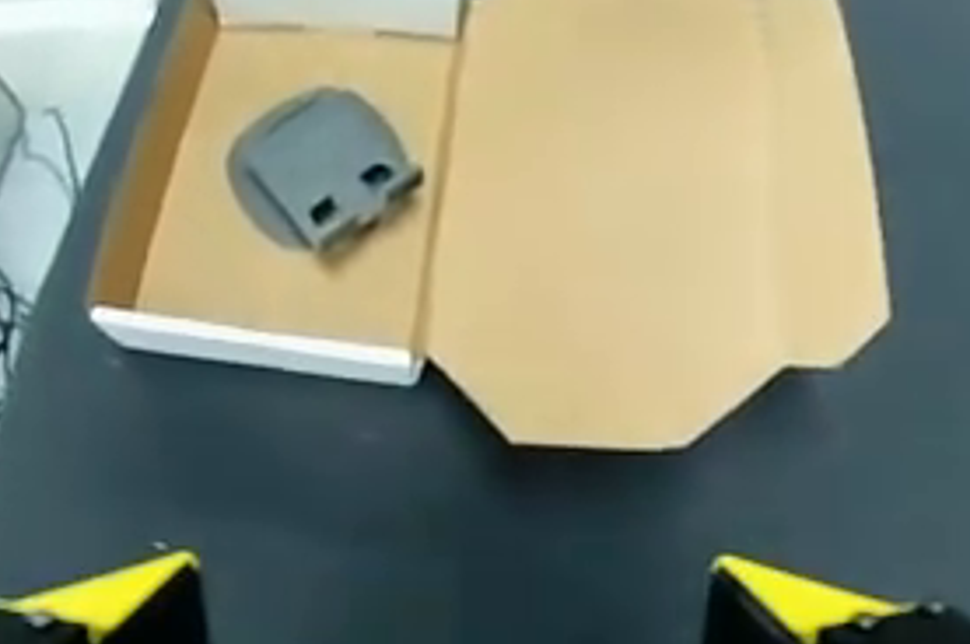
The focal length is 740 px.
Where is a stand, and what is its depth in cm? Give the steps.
Position in the image: (327, 159)
Endpoints: (245, 212), (389, 126)
Apparent span = √((389 − 245)² + (212 − 126)²) = 168 px
Real span ≈ 8.2 cm
Distance = focal length × real span / apparent span = 740 × 8.2 / 168 = 36.1 cm
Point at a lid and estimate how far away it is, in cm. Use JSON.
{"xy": [663, 183], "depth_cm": 29.1}
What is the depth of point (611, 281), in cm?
28.0
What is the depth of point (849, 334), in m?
0.24
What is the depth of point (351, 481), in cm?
31.2
